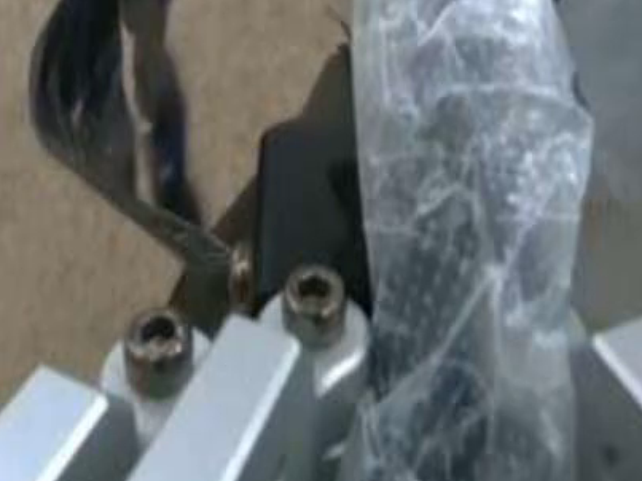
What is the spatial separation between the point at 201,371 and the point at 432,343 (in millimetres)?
28

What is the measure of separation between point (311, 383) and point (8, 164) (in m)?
0.374

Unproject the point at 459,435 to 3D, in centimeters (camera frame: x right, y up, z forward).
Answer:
(1.6, -1.7, 9.5)

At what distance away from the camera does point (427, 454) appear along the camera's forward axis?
96mm

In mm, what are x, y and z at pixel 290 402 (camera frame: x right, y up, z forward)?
(-3, -13, 90)

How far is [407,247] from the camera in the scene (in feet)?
0.327

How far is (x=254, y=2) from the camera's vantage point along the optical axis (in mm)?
488

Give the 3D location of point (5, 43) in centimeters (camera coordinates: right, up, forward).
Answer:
(-18.4, 8.6, 44.8)

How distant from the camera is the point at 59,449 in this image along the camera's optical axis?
0.081m

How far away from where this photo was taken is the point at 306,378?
3.68 inches

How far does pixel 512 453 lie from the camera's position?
9.4cm

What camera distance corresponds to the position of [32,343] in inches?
15.70

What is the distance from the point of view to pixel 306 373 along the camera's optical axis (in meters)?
0.093

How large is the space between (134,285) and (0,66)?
13.0 centimetres

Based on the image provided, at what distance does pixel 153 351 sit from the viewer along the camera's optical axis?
0.315 ft
